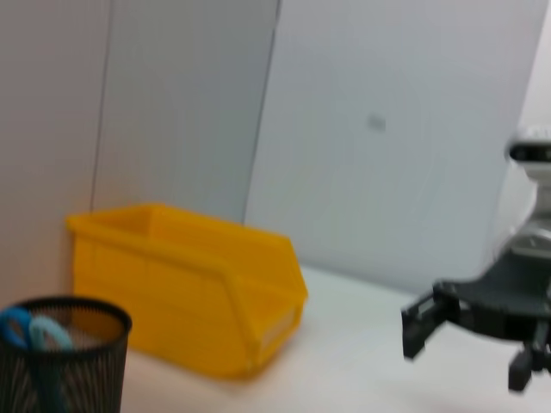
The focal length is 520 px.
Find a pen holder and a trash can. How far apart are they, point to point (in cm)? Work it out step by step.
Pen holder: pixel (60, 362), depth: about 29.8 cm
Trash can: pixel (190, 285), depth: about 46.8 cm
Difference in the image plane: about 5.1 cm
Depth difference = 46.8 - 29.8 = 17.0 cm
Straight-line distance = sqrt(difference in the image plane^2 + depth difference^2) = sqrt(5.1^2 + 17.0^2) = 17.7 cm
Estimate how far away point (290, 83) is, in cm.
87.1
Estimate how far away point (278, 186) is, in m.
0.90
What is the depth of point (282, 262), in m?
0.57
